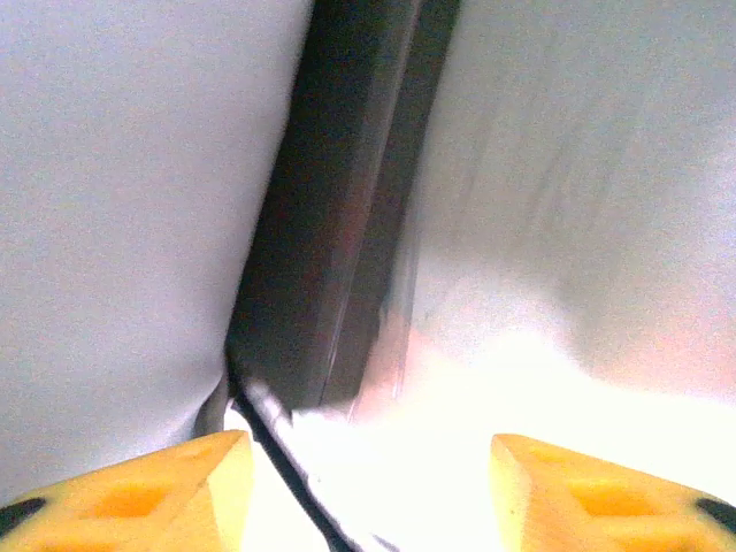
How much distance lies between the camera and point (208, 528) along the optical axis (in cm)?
7.1

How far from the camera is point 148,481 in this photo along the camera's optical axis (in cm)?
7.1

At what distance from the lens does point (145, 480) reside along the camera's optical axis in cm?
7.1

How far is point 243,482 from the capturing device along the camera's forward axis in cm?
9.0

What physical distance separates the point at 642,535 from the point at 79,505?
7.6 cm

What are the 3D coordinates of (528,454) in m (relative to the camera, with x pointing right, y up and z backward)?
(0.028, -0.030, -0.078)

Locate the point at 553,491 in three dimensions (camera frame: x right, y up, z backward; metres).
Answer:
(0.027, -0.031, -0.066)

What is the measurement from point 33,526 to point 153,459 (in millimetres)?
20

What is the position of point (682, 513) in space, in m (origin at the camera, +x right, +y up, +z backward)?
(0.042, -0.031, -0.060)

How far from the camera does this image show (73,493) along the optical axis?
0.215ft

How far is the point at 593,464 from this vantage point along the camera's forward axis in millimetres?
74

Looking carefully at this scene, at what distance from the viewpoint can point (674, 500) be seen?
0.064 m

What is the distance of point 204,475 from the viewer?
7.1 centimetres

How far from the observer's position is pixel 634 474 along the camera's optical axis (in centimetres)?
7.1
